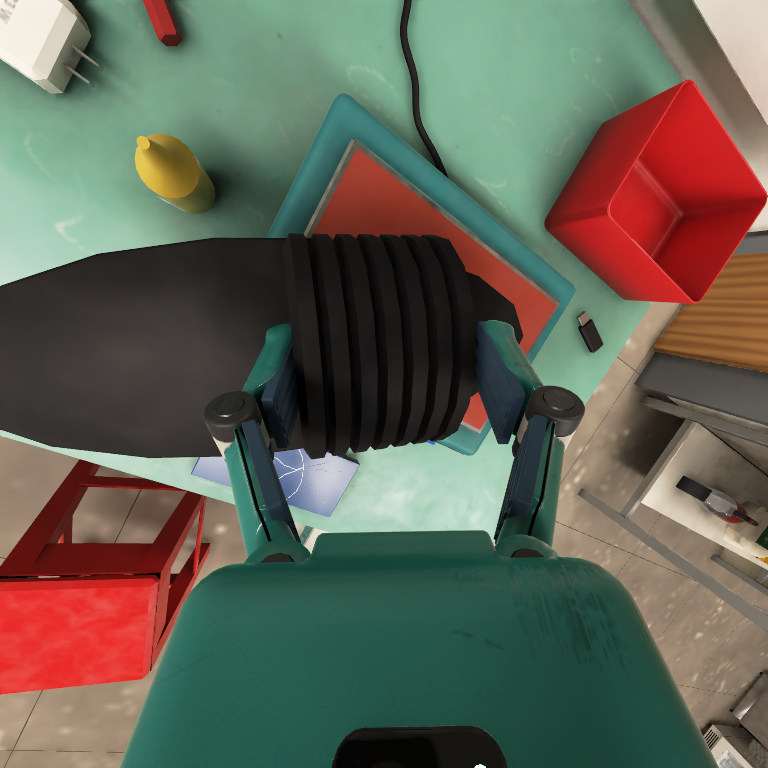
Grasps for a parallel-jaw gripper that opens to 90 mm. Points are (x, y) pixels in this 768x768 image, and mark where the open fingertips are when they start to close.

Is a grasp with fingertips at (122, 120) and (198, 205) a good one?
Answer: Yes

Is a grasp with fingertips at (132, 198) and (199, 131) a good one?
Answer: Yes

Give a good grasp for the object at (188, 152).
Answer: [[141, 187], [187, 139]]

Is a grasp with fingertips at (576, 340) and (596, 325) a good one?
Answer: No

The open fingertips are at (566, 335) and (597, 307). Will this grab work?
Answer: No

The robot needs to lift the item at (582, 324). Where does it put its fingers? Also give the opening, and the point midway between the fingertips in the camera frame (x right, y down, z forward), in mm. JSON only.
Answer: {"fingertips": [[571, 311], [600, 351]], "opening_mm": 74, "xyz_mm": [245, -63, 411]}

